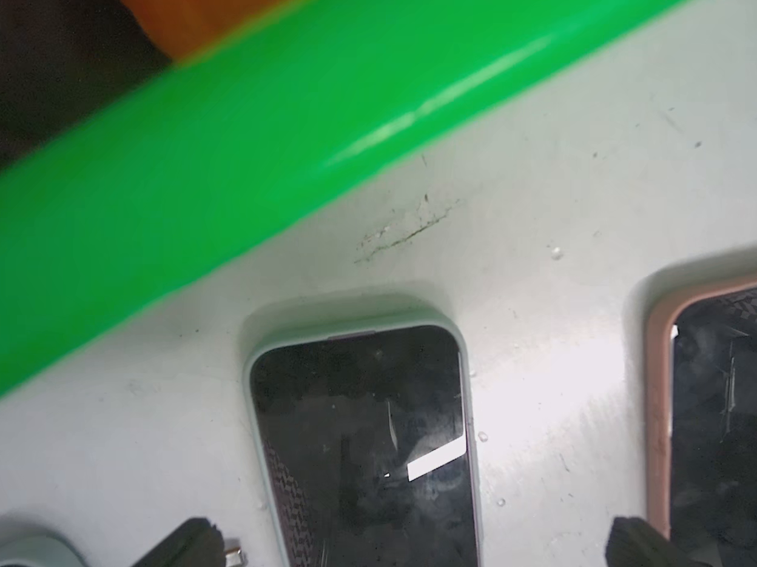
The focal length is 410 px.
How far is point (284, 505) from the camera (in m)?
0.152
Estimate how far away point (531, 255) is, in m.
0.144
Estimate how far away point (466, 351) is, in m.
0.148
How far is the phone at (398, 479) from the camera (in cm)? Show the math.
Actual span ≈ 7.7 cm
Edges: (269, 491), (475, 473)
Span in the image = sqrt((475 - 269)^2 + (491 - 473)^2) = 207 px
Depth = focal length * actual span / span in the image = 410 * 7.7 / 207 = 15.3 cm
